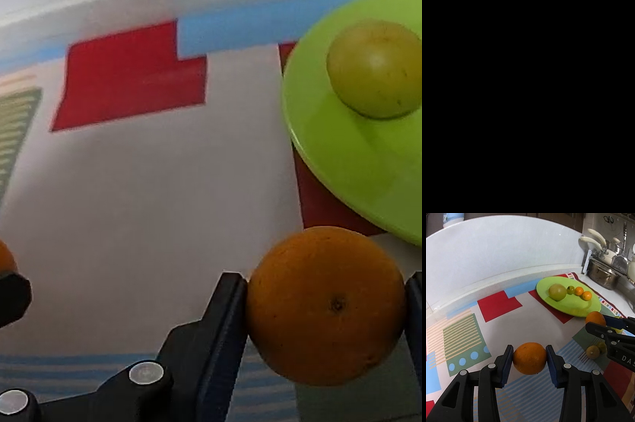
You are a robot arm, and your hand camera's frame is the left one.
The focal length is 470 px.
Between the point at (337, 290) and the point at (216, 132), which is nearer the lens?
point at (337, 290)
Distance of the point at (284, 89) from the lens in centimetres? Digits only.
23.0
Depth-wise, which is further back, the point at (254, 148) or the point at (358, 404)?
point at (254, 148)
What's the length of the vector from the point at (216, 132) to the point at (358, 404) in centimetres? Digits only.
15.7
Estimate how far from the lens the point at (188, 300) is. Use centimetres. Digits only.
19.5
how far is it the point at (337, 290) to the point at (188, 300)
Use centimetres. Digits only.
10.2
Range to the point at (206, 387) in centimetres? Digits only.
8.2
